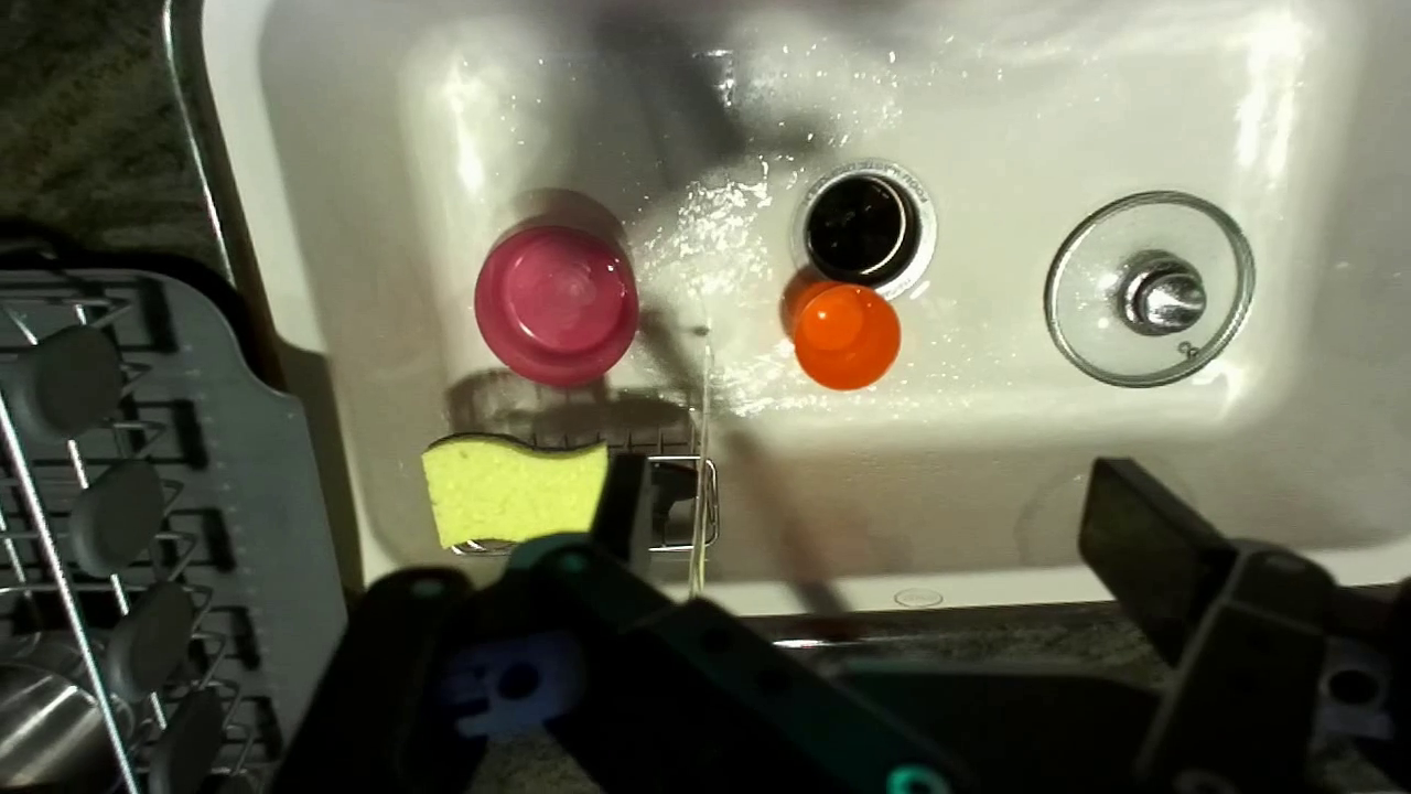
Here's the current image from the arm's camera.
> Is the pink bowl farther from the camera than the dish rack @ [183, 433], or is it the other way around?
The pink bowl.
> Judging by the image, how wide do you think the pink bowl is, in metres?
0.122 m.
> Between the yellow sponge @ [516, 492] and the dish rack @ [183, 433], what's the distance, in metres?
0.182 m.
